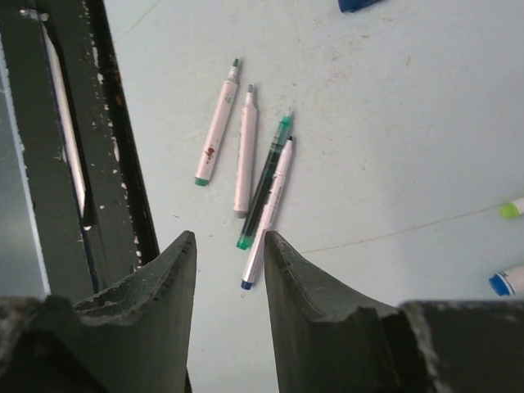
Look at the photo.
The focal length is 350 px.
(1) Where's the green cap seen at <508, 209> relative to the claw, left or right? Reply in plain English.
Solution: It's right for the green cap seen at <508, 209>.
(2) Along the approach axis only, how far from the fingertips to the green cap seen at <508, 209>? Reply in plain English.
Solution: About 6.1 centimeters, forward only.
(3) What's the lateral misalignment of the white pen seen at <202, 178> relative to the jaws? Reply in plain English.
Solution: About 2.3 centimeters left, I think.
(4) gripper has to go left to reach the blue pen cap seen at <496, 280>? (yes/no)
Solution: no
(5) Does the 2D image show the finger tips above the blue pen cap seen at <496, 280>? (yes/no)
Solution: Yes.
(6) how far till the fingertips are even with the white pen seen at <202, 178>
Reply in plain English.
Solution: 12.6 centimeters ahead.
